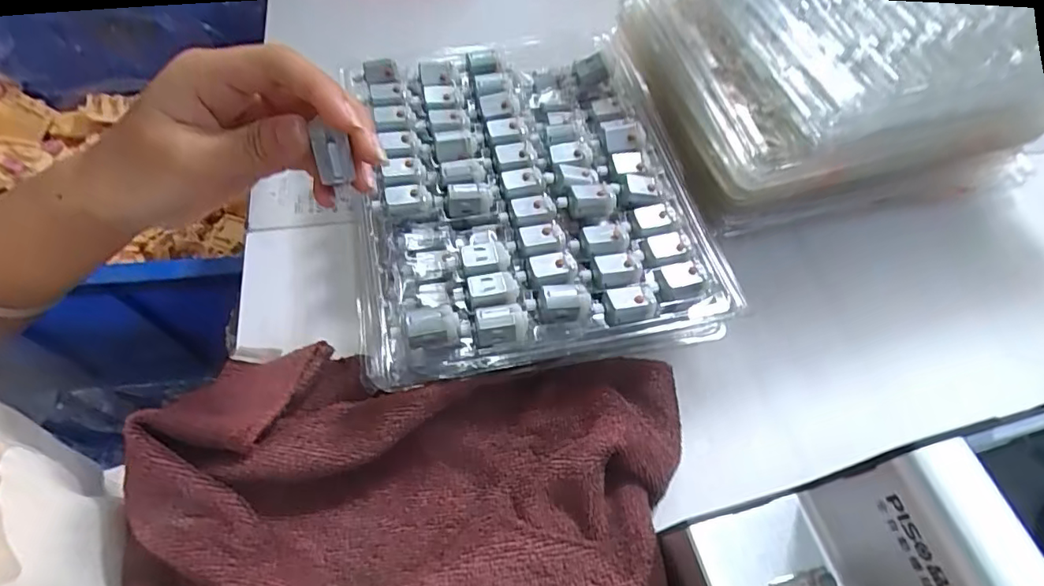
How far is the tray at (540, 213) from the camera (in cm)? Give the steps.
Edges: (359, 340), (737, 284)
Real span ≈ 24.9 cm
Span in the image = √((737 − 359)² + (340 − 284)²) = 382 px
Focal length ≈ 540 px
Distance from the camera = focal length × real span / span in the image = 540 × 24.9 / 382 = 35.2 cm
